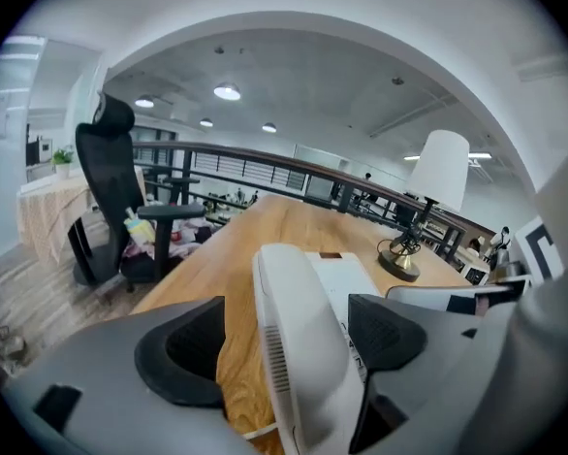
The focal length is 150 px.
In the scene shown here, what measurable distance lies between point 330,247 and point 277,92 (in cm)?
517.5

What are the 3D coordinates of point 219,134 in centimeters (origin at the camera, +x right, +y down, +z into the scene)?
(-280.9, -400.5, 541.6)

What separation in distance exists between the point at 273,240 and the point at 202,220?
0.88 m

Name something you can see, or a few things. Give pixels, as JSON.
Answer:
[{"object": "handset", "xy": [291, 299]}]

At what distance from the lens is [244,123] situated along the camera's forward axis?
5005 mm

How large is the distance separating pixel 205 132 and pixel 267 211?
23.541ft

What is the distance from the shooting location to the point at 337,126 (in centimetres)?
455.3

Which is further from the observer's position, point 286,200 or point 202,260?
point 286,200

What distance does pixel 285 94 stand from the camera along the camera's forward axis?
3542 millimetres

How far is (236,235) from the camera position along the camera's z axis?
34.4cm

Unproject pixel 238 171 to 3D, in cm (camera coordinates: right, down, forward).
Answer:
(-191.8, -237.8, 584.1)

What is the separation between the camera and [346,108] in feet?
11.56

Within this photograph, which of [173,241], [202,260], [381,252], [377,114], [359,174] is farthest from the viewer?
[359,174]

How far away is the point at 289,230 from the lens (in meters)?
0.44

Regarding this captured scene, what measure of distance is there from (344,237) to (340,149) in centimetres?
609.8

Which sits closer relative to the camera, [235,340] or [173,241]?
[235,340]

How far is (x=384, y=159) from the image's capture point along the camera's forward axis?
5.03 m

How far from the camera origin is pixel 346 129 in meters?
4.56
